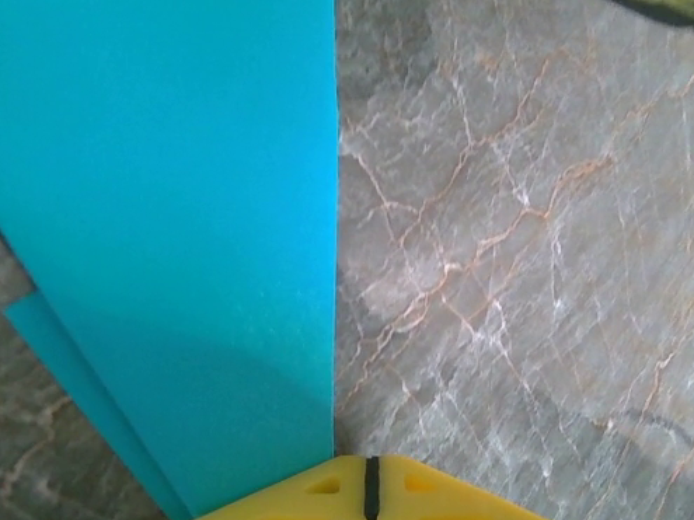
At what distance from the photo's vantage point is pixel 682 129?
0.526ft

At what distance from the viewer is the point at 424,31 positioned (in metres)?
0.09

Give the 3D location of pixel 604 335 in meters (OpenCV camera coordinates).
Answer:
(0.072, 0.021, 0.150)

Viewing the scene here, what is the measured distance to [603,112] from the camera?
12.9cm

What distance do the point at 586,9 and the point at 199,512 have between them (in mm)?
120

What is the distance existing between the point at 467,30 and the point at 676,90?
9.4 centimetres

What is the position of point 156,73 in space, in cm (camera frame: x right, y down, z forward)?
(-2.0, -2.0, 6.0)

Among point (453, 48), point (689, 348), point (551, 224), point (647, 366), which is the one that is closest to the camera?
point (453, 48)

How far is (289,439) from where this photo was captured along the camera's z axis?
0.259ft

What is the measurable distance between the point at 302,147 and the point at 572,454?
0.12 meters

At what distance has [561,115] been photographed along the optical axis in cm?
11.7

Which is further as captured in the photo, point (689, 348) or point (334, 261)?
point (689, 348)

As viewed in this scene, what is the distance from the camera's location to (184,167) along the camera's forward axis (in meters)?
0.06

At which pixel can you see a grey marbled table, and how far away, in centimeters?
[553,224], 12.2 centimeters

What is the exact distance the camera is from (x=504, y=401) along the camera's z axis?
121 mm

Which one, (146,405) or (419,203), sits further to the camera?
(419,203)

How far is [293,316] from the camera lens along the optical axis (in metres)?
0.08

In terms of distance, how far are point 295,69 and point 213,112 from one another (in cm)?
1.3
